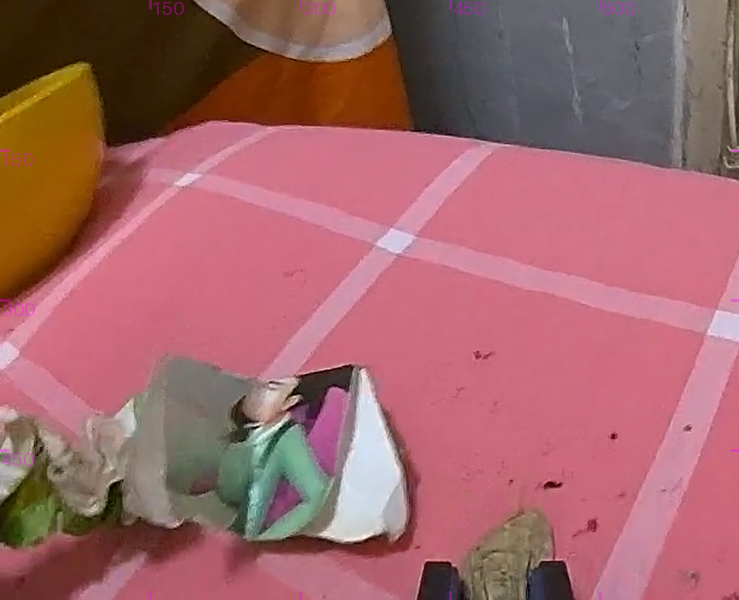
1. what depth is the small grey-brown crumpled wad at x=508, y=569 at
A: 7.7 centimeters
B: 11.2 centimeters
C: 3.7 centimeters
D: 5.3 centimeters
B
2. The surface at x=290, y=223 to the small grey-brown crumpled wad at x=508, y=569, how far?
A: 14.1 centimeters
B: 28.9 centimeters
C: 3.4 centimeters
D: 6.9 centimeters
A
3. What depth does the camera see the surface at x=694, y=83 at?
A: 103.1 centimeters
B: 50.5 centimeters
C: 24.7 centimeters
B
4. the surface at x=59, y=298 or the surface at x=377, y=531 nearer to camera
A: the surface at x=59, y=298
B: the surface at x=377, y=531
B
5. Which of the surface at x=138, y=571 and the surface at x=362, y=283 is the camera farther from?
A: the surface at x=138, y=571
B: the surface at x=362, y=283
B
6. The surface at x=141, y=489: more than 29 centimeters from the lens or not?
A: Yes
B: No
B
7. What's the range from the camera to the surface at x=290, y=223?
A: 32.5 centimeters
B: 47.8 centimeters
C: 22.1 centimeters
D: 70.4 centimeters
C
